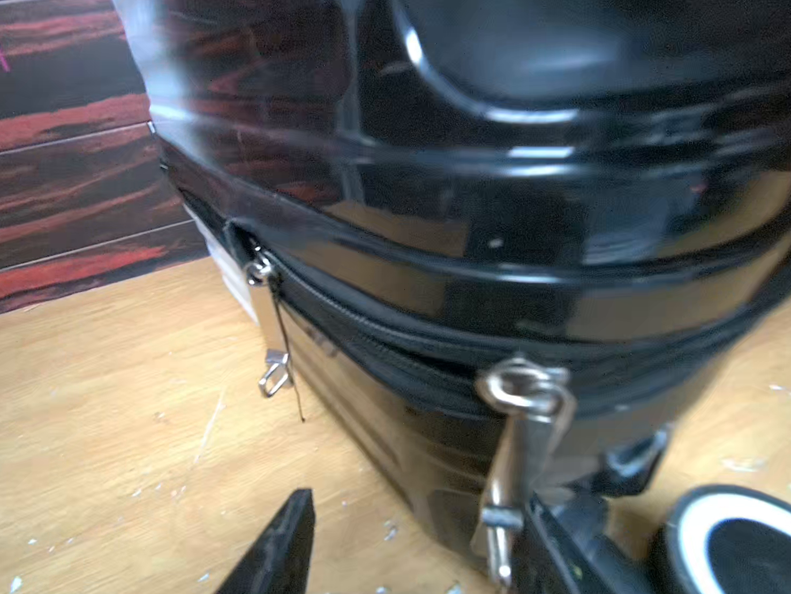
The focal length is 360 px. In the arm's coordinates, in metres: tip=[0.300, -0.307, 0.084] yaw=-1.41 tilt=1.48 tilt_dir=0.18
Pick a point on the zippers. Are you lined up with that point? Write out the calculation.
Zippers: pixel (378, 337)
Where the gripper would land, going straight down: below the image
Gap right in the image ≈ 0.000 m
Gap up in the image ≈ 0.017 m
Image right, in the arm's axes = (cos(yaw), sin(yaw)) = (cos(-1.41), sin(-1.41)) = (0.160, -0.987)
Image up, in the arm's axes = (-sin(yaw), cos(yaw)) = (0.987, 0.160)
Move = gap right × image right + gap up × image up = 0.000 × (0.160, -0.987) + 0.017 × (0.987, 0.160) = (0.017, 0.003) m
New position = tip + move = (0.300, -0.307) + (0.017, 0.003) = (0.317, -0.304) m
Length of the move = √(0.017² + 0.003²) = 0.017 m
Lined up (within 0.02 m)? 0.017 < 0.02, so yes
